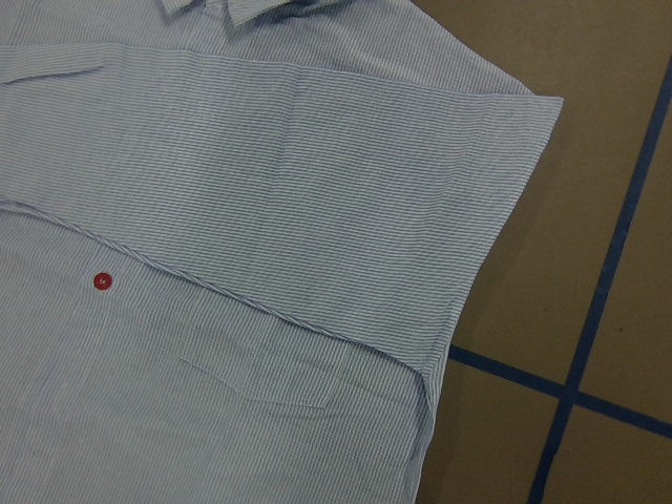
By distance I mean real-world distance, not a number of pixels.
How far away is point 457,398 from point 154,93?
321mm

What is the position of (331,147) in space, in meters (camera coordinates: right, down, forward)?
(-0.005, -0.077, 0.365)

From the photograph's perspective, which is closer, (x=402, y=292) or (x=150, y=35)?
(x=402, y=292)

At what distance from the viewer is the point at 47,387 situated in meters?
0.352

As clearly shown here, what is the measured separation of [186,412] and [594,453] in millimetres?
292

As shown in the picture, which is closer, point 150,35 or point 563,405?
point 563,405

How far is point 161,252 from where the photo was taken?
35.6 centimetres

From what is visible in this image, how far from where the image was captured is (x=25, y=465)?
34.7 centimetres

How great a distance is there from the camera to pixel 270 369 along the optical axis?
0.343 m

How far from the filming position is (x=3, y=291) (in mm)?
362

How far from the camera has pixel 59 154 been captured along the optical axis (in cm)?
36.8

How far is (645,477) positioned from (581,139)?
0.814 feet

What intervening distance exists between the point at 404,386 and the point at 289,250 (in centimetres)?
12.9

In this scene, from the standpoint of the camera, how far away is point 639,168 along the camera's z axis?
14.28 inches

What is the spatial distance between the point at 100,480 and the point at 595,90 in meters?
0.465

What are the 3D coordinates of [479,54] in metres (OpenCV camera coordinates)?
(0.110, -0.152, 0.374)

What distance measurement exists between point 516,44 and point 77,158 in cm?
34.7

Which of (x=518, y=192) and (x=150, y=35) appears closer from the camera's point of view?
(x=518, y=192)

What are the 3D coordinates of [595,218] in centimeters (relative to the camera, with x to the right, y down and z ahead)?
(19.2, -2.3, 36.0)

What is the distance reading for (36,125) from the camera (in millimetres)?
371

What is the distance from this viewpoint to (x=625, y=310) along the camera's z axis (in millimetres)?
353
